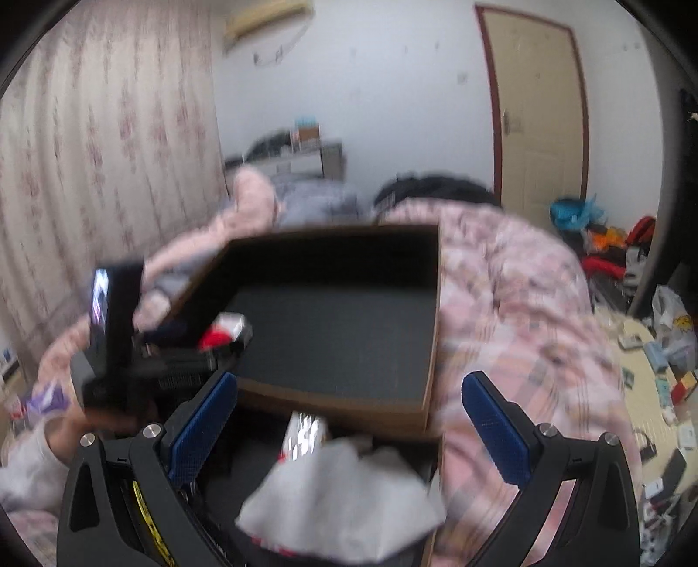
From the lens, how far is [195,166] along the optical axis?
5.960 feet

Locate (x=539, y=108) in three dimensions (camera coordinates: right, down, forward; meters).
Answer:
(1.652, -1.653, 1.440)

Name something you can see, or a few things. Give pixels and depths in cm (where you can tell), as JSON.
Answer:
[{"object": "white plastic bag", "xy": [345, 502]}, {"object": "shiny packet", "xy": [306, 436], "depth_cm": 18.7}, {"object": "pink plaid quilt", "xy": [524, 314], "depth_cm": 32.4}, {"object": "tissue pack", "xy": [225, 332], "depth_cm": 30.8}, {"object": "black box", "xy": [340, 336], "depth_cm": 29.8}, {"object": "cluttered low table", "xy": [655, 393]}]

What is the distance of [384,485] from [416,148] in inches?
96.84

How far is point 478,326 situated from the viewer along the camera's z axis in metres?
0.30

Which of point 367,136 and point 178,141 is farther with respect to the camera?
point 367,136

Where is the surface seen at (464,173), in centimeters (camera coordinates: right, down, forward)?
(102.5, -111.5, 206.4)

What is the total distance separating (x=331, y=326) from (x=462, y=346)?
14.8cm

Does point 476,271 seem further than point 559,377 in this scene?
Yes

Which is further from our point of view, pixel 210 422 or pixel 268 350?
pixel 268 350

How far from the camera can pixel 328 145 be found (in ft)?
6.55

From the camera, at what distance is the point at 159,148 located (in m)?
1.38

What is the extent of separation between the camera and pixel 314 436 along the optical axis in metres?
0.19

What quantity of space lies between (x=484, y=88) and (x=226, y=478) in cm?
268.9

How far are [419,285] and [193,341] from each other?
0.32m

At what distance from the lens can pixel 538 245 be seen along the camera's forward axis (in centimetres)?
46.9

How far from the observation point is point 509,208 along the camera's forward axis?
207.5 cm

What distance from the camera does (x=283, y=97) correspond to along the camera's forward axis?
200.0 cm
